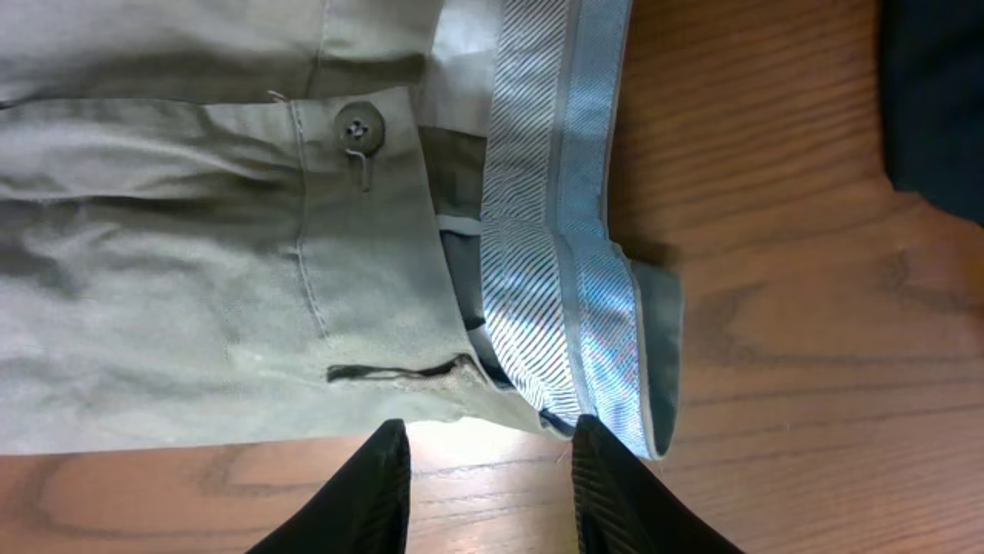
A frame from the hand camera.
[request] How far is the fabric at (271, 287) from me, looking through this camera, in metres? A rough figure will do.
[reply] Roughly 0.18 m.
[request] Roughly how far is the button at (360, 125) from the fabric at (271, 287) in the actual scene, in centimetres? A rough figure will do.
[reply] Roughly 7 cm.
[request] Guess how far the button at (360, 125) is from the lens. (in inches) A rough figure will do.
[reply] Roughly 7 in.
